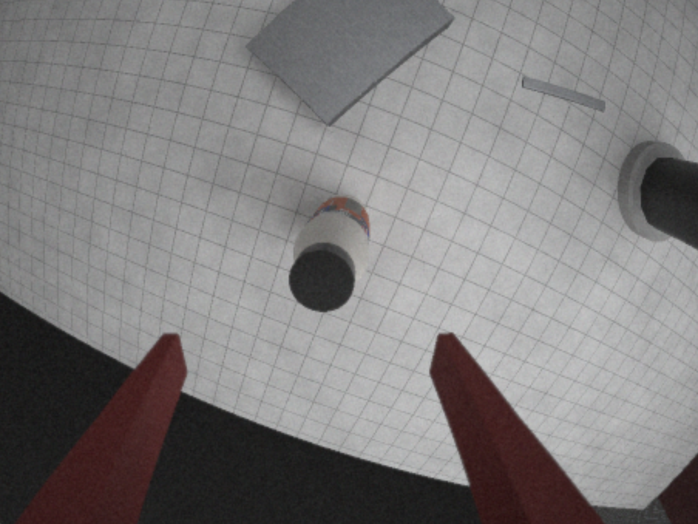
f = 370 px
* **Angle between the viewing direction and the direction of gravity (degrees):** 19
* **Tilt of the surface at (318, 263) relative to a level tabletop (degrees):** 0
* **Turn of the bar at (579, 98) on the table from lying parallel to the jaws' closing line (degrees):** 3
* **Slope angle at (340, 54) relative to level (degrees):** 0
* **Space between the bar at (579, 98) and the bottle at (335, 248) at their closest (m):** 0.161
